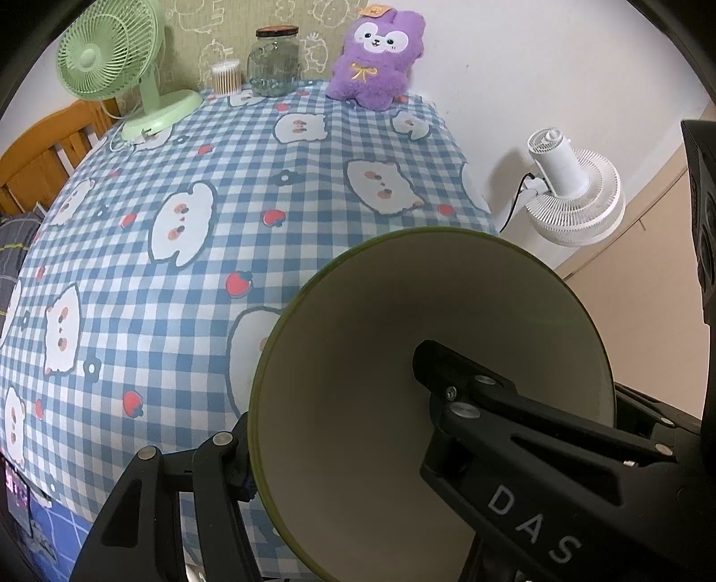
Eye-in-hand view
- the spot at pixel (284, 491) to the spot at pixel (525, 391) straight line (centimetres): 11.0
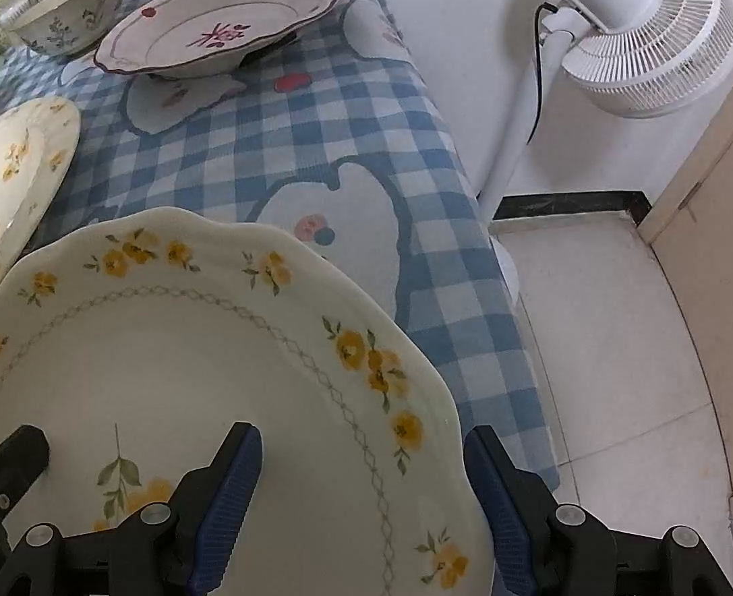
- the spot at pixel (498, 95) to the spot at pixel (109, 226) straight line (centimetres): 74.3
